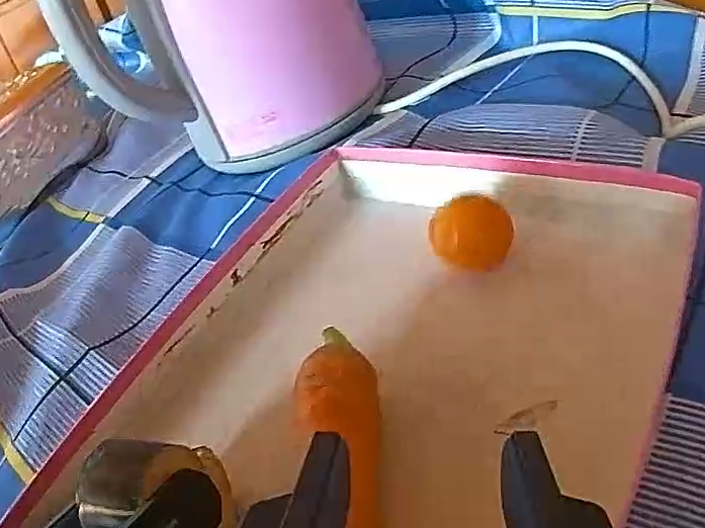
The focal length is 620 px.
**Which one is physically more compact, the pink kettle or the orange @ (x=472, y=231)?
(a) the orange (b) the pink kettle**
a

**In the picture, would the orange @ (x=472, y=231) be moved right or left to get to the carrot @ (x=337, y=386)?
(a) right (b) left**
b

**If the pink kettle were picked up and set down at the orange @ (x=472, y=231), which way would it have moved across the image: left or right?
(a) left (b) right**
b

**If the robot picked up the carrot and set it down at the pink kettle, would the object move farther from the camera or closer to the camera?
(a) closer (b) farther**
b

